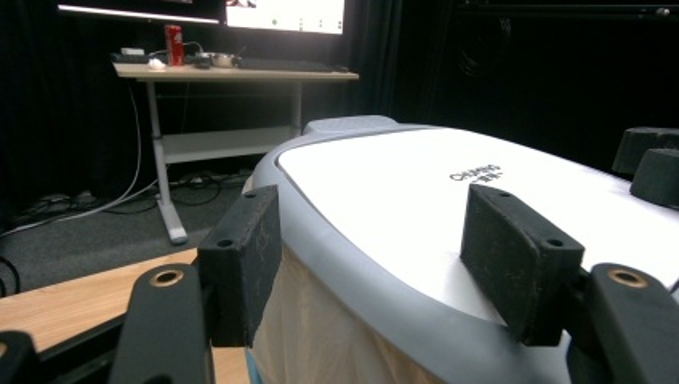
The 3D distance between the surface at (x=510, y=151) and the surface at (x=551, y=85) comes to one hundred twenty centimetres.
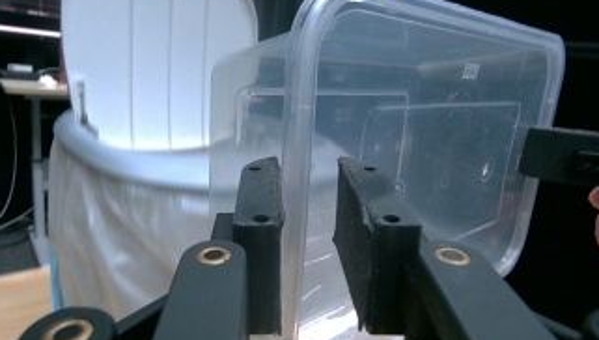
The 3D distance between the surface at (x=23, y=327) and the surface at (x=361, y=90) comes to forty-four centimetres.
